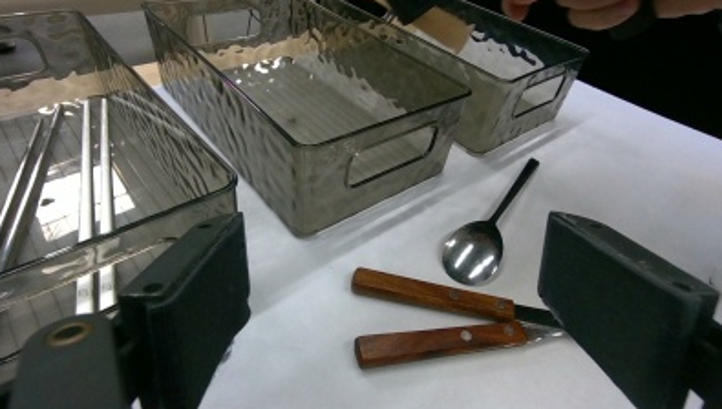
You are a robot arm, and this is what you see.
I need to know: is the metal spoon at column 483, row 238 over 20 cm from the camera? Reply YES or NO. YES
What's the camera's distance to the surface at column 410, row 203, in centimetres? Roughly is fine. Roughly 31 cm.
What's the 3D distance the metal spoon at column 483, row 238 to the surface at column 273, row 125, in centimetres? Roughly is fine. It comes to 16 cm.
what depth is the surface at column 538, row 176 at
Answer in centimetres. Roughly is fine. It's about 36 cm away.
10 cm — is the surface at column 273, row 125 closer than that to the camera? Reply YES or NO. NO
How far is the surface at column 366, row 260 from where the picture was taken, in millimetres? About 263 mm from the camera.
